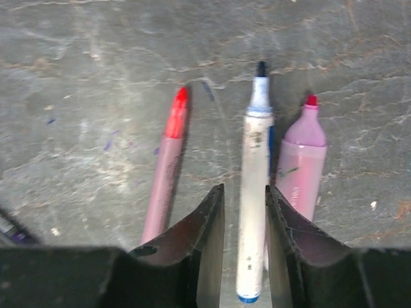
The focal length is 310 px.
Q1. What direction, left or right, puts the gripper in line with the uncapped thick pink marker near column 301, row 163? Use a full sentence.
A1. The uncapped thick pink marker near column 301, row 163 lies to the gripper's right.

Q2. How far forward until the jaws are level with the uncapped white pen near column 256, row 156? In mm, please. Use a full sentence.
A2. The forward offset of the uncapped white pen near column 256, row 156 from the gripper's fingertips along the approach axis is 19 millimetres.

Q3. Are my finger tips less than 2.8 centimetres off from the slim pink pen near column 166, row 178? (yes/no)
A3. No

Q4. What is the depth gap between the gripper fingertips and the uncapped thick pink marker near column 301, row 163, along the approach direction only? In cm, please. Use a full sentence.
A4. Only counting the approach direction, the uncapped thick pink marker near column 301, row 163 is forward of the fingertip plane by 1.7 centimetres.

